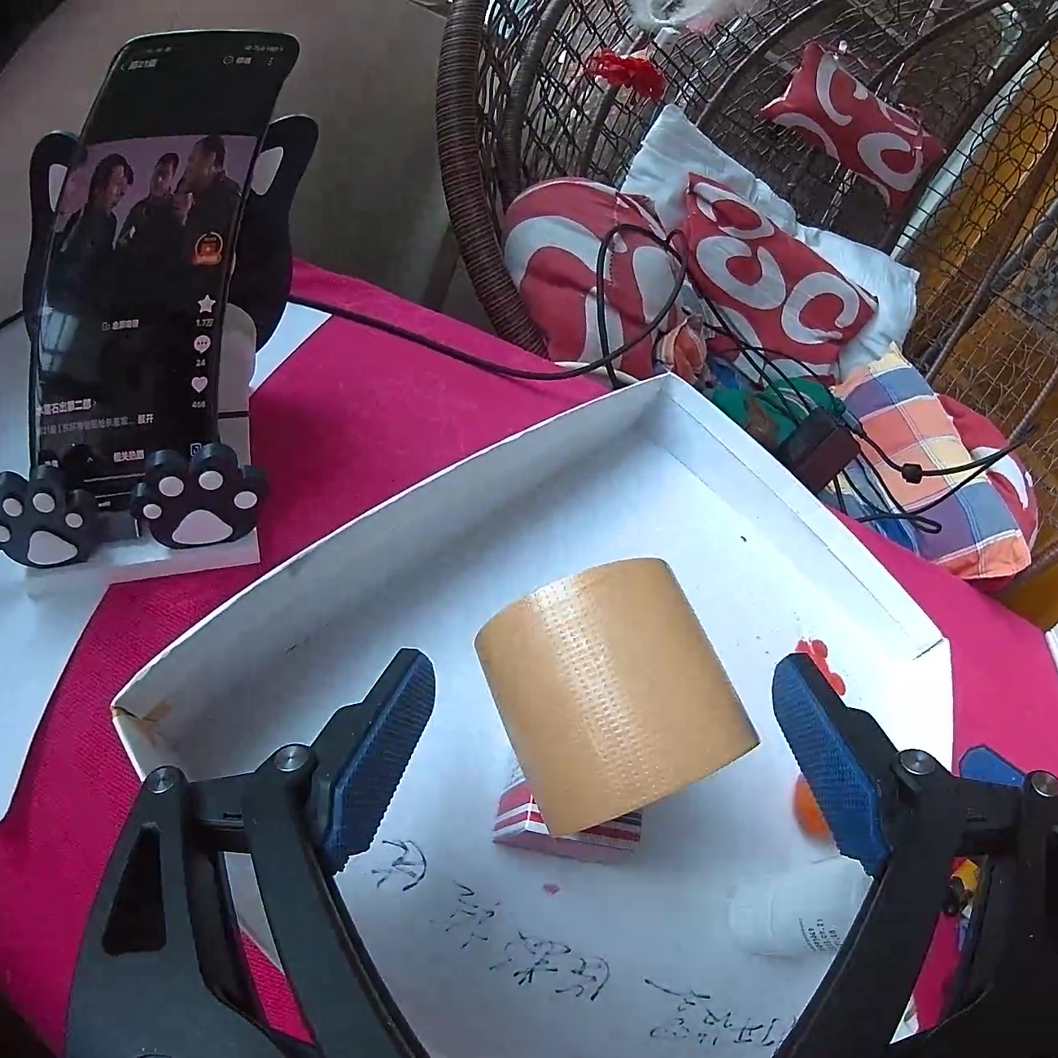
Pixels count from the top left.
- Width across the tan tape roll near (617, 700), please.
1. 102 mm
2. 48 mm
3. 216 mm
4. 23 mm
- 2
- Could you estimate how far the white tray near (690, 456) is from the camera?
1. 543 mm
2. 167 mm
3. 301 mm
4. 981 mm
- 3
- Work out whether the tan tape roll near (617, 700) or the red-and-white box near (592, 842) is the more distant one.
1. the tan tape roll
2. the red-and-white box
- 2
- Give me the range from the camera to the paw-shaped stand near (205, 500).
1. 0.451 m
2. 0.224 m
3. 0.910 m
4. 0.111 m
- 4
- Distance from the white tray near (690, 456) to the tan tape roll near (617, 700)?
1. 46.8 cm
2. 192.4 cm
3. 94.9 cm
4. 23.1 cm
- 4
